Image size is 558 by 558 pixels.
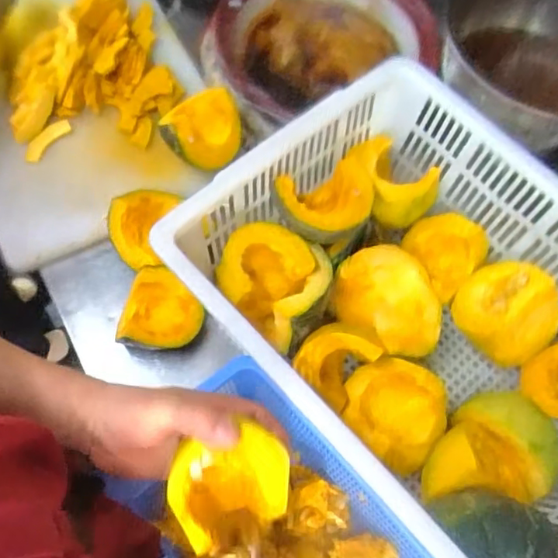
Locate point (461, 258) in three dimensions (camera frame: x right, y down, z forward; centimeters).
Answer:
(22.0, -2.3, 69.1)

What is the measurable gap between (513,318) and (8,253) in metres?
0.596

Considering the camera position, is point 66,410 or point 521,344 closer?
point 66,410

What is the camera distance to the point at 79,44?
778 mm

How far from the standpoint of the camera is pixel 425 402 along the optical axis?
59.0 cm

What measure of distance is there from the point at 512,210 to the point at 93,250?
1.621 feet

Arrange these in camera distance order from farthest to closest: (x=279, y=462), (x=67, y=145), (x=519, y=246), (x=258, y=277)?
(x=67, y=145) → (x=519, y=246) → (x=258, y=277) → (x=279, y=462)

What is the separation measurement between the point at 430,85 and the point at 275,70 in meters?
0.213

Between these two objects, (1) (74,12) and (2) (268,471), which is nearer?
(2) (268,471)

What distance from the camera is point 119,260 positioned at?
679mm

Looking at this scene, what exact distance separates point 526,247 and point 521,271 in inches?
1.25

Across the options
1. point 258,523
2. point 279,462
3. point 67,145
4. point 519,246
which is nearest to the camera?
point 279,462

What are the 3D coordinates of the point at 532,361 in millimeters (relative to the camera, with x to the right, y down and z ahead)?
(293, 97, 650)

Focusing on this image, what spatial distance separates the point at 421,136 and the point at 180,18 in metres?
0.461

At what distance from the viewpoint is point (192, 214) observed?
1.746ft

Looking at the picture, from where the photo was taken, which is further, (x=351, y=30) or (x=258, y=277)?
(x=351, y=30)

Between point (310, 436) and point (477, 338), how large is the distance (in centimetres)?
22.3

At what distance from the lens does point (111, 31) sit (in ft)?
2.593

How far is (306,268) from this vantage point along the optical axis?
58.1cm

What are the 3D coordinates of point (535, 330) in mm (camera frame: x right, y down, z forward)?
(288, 61, 636)

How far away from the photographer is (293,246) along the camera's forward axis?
1.924 feet

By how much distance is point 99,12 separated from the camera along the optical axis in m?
0.810

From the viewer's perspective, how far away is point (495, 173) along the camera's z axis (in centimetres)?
63.6
